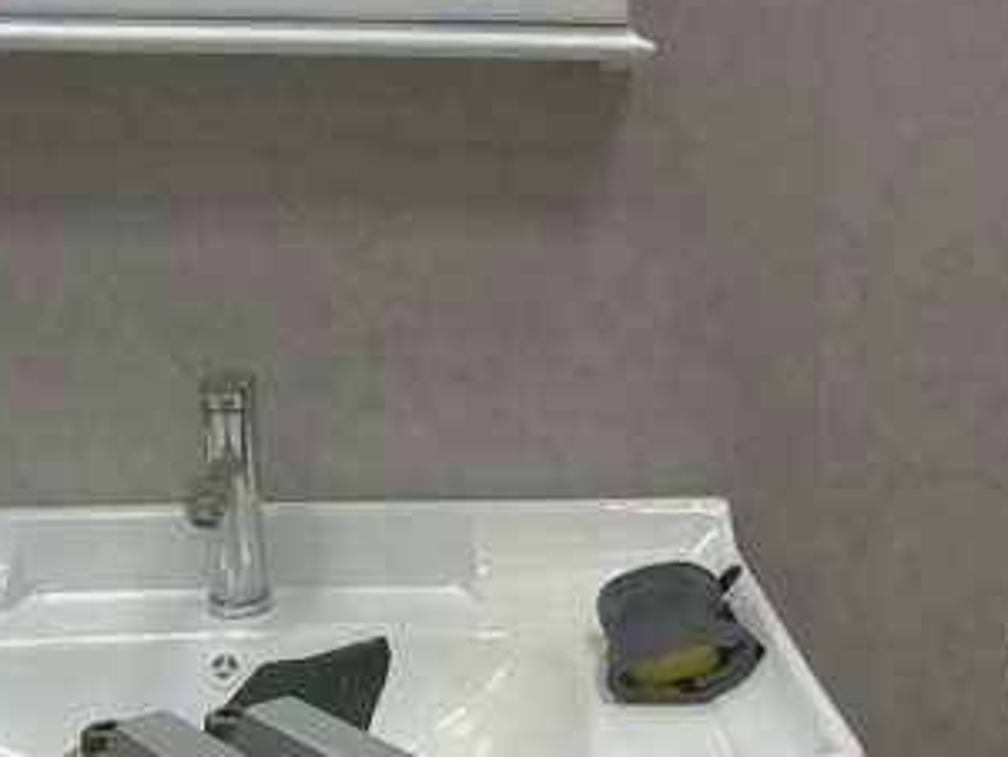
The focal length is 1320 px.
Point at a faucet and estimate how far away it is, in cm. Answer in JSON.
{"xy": [226, 504], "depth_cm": 95.6}
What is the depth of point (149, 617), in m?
1.038
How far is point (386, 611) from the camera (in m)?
1.062
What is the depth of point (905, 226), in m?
1.144
